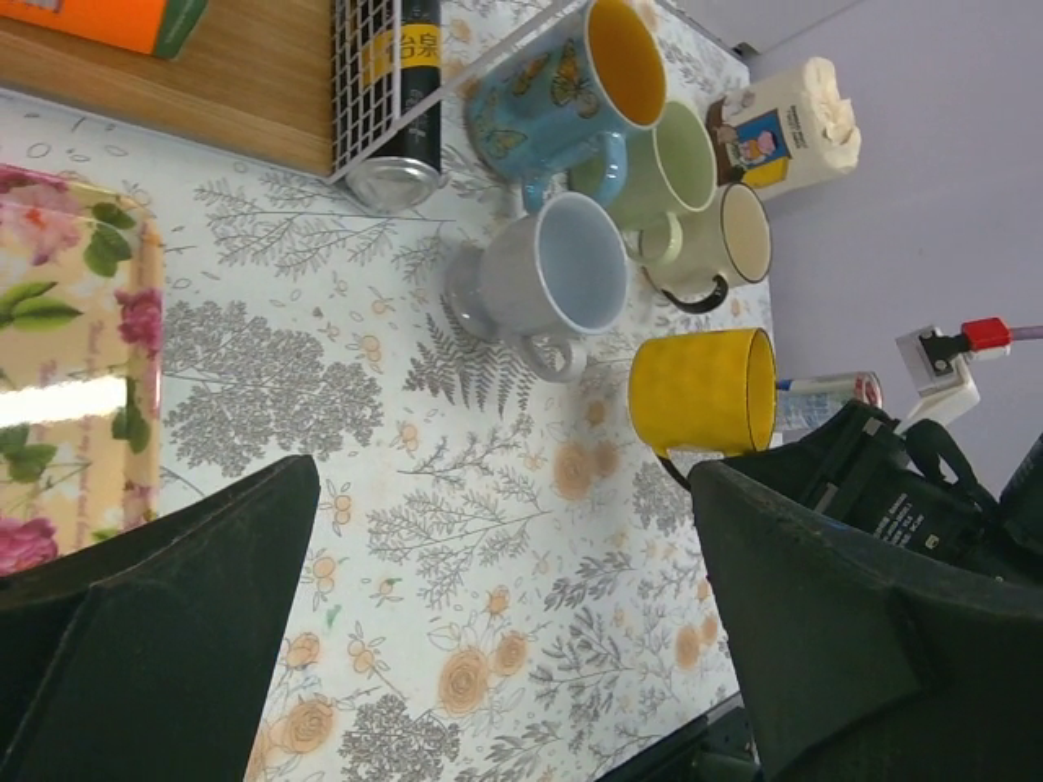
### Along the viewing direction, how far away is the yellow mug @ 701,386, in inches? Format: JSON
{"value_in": 16.5}

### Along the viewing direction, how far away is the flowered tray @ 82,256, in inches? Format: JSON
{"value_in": 11.2}

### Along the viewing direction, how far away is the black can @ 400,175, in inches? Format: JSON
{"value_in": 14.0}

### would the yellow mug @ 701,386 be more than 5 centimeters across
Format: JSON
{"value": true}

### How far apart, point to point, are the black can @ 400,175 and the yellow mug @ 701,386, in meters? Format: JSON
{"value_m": 0.229}

